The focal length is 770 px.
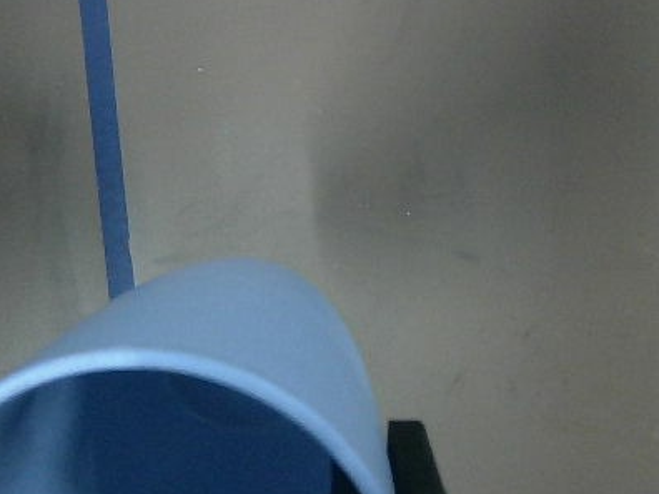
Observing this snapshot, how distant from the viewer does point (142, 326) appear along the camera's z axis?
0.144 meters

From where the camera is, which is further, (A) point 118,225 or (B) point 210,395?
(A) point 118,225

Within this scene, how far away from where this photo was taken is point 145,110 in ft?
0.910

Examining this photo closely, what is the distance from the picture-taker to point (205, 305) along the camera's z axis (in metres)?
0.166

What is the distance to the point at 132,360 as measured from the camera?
0.125 meters

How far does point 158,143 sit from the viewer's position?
280 mm

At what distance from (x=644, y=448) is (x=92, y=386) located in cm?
21.1

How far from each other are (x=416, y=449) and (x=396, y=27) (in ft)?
0.551

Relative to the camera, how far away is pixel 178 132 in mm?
279

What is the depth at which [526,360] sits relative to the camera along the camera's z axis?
0.966 ft

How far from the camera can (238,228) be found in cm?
28.6

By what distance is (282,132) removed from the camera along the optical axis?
0.278m

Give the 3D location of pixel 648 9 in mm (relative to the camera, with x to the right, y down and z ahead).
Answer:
(111, -83, 265)

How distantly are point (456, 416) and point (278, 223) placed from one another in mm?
100

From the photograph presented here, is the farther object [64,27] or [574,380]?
[574,380]

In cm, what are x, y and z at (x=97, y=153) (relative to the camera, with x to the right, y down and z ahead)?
(-8.5, -3.4, 28.1)

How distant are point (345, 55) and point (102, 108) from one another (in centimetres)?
9.0

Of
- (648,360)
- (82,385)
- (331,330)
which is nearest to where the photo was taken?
(82,385)

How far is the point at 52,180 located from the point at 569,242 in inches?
7.53

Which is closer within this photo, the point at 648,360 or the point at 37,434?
the point at 37,434

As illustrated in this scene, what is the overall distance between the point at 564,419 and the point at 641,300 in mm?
54

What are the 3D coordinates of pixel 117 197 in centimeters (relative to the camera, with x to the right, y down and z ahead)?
(-7.8, -1.8, 28.5)

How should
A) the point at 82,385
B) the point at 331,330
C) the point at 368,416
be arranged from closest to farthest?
the point at 368,416
the point at 82,385
the point at 331,330
